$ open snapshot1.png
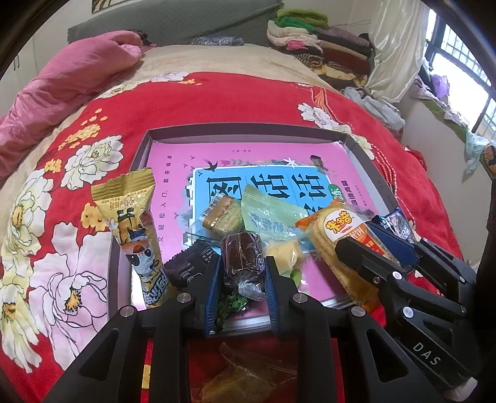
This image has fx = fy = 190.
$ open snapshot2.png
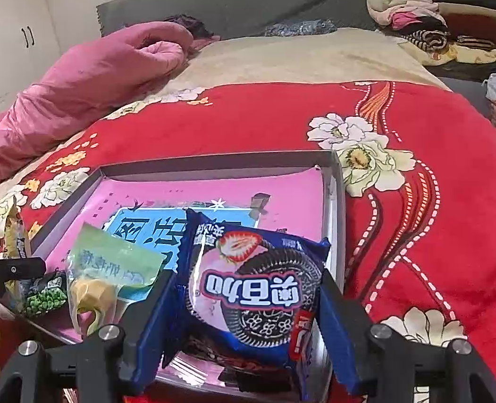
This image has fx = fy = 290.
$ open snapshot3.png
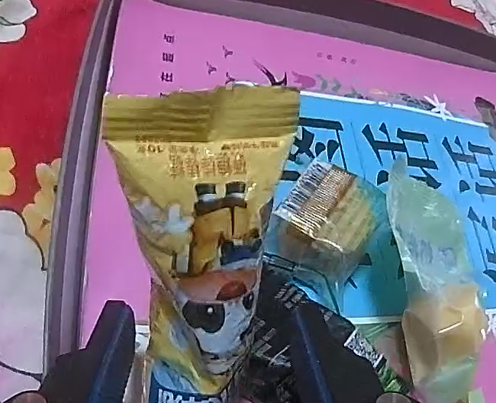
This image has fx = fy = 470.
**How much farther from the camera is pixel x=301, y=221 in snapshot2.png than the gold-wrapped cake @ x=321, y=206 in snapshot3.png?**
77 millimeters.

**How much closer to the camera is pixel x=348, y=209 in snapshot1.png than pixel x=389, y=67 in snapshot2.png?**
486 millimeters.

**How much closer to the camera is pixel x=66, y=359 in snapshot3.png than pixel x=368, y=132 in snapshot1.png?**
251 millimeters.

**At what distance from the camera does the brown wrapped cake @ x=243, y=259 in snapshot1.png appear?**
113 millimeters.

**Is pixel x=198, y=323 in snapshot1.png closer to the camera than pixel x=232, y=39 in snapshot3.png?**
Yes.

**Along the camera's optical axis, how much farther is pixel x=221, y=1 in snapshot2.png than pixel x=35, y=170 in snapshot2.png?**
1220 millimeters.

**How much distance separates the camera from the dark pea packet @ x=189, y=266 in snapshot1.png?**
130 millimeters.

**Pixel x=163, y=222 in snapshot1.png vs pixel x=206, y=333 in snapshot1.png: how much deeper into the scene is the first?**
106 millimeters.

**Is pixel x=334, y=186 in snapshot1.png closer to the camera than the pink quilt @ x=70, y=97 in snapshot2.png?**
Yes.

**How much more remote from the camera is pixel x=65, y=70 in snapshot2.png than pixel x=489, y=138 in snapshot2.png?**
374 millimeters.

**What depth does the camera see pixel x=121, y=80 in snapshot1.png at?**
491 millimeters.

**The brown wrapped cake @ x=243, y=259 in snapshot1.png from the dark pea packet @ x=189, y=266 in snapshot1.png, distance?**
44 millimeters.

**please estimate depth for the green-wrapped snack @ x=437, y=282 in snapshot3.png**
155 millimeters.

